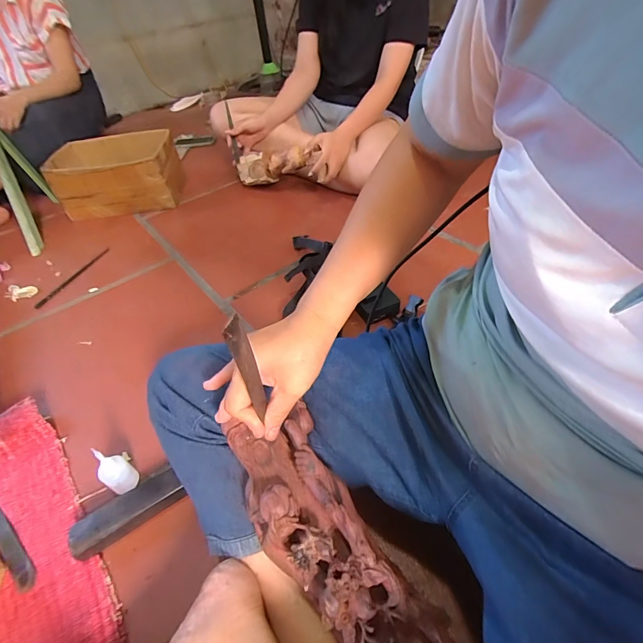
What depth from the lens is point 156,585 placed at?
1.441ft

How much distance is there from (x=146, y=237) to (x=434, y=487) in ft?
3.131

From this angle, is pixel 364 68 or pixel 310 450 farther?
pixel 364 68

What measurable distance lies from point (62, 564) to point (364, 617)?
0.396m

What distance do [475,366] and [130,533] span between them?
0.472 meters

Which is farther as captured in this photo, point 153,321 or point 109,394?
point 153,321

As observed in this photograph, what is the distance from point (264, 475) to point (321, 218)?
77.0cm

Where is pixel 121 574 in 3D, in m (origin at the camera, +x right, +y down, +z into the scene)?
(-0.241, 0.304, 0.451)

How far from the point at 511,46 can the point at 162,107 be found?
6.978 feet

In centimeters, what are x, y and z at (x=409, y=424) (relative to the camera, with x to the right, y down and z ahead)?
(8.6, 10.0, 36.6)

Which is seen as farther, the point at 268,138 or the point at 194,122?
the point at 194,122

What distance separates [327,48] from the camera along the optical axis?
1119 mm

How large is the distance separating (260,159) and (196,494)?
923mm

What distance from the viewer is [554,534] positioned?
26.4 centimetres

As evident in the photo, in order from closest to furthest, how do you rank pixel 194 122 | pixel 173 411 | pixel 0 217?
pixel 173 411 → pixel 0 217 → pixel 194 122

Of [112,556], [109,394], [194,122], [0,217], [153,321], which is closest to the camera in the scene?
[112,556]

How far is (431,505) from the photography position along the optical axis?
33.9 cm

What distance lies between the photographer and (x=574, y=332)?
19.4cm

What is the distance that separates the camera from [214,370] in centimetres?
42.6

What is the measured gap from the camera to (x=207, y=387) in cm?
37.8

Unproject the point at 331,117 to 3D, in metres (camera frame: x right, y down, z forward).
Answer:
(0.035, -0.677, 1.250)

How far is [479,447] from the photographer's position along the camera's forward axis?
0.294 meters

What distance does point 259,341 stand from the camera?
0.326 m
